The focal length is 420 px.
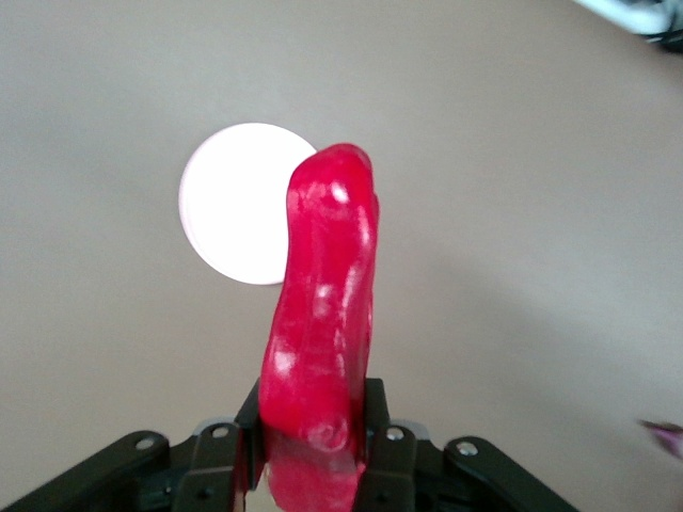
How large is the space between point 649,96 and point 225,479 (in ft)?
1.939

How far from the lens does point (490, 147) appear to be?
50.1cm

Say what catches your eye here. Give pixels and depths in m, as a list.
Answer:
- plate (235, 204): 0.534 m
- pepper (326, 319): 0.114 m

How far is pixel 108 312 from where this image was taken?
57.9 cm

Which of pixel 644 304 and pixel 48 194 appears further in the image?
pixel 48 194

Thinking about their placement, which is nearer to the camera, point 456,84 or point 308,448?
point 308,448

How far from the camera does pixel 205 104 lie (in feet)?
1.733

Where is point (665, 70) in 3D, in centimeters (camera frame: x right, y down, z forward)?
(36.7, -21.7, 47.1)

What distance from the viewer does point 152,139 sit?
0.541 meters

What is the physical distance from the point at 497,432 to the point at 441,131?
39.8 centimetres

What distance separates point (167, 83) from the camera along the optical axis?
53.0 cm

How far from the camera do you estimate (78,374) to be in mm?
597

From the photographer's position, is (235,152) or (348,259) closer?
(348,259)

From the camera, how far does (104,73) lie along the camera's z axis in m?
0.536

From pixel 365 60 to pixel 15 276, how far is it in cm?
57.0

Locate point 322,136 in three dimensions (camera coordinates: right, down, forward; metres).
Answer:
(-0.028, -0.156, 0.519)

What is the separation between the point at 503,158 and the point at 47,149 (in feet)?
1.967

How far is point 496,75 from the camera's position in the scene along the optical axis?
1.606 ft
